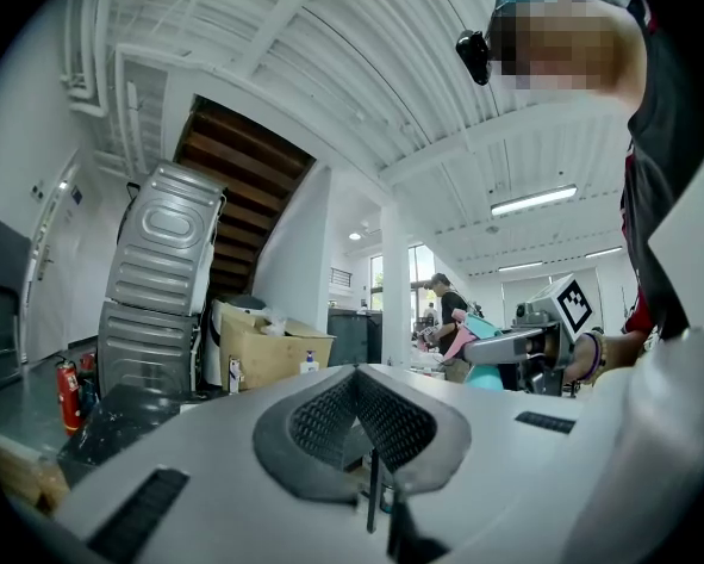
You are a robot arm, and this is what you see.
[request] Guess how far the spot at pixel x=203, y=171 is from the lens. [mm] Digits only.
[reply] 1272
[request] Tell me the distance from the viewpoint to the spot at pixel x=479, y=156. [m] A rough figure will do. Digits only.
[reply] 1.53
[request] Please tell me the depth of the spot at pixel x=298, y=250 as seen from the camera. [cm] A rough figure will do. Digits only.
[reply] 174
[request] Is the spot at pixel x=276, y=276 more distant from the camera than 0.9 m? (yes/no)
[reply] Yes
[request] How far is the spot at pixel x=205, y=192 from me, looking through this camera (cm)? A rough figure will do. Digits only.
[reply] 84
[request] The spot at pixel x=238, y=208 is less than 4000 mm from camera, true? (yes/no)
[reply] Yes
